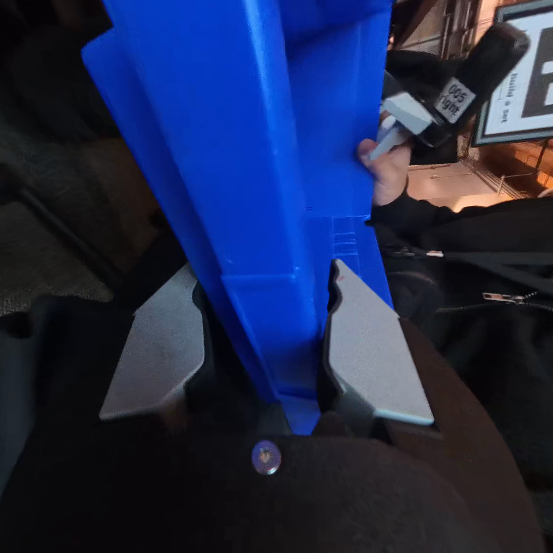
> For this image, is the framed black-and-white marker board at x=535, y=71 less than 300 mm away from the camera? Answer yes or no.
no
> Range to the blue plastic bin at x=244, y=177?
59 mm
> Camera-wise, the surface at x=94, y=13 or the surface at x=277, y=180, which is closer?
the surface at x=277, y=180
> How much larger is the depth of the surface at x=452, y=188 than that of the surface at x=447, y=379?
4618 mm
